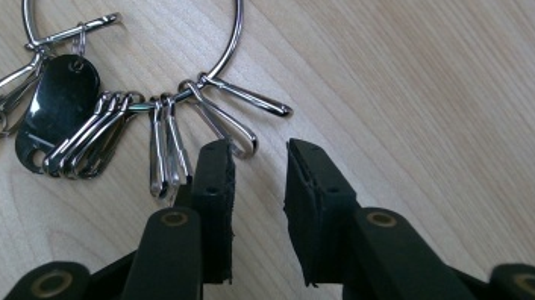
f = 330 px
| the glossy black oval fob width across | 20 millimetres |
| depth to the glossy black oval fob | 120 millimetres |
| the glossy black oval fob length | 46 millimetres |
